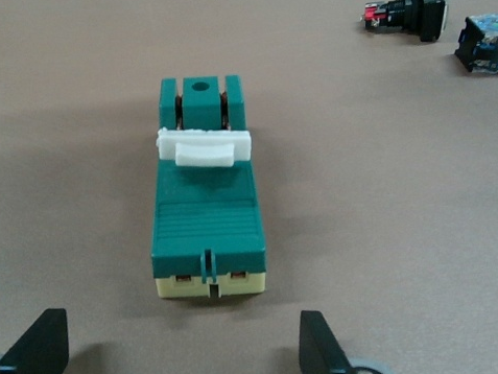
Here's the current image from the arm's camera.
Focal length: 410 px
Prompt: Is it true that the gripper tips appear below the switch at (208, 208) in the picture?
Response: Yes.

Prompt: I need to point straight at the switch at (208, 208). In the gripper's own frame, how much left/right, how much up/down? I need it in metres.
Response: Right by 0.010 metres, then up by 0.051 metres.

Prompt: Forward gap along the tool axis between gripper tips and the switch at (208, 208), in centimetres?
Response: 0.5 centimetres.

